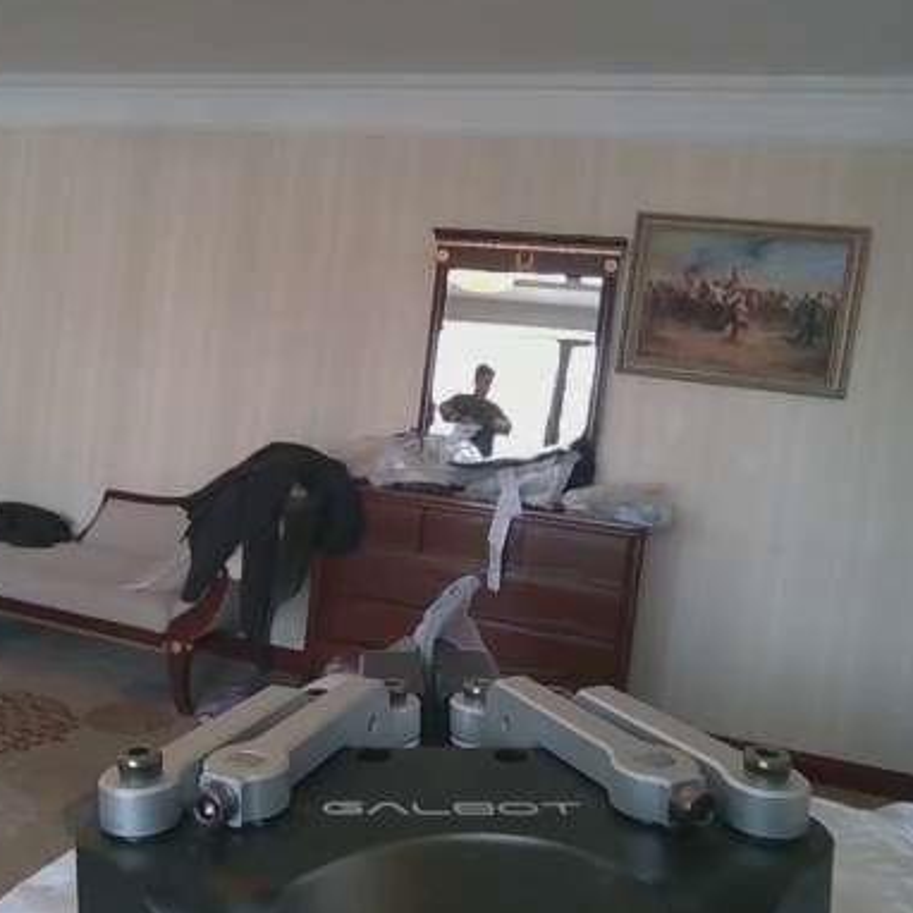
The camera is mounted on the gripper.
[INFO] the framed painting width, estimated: 3ft.
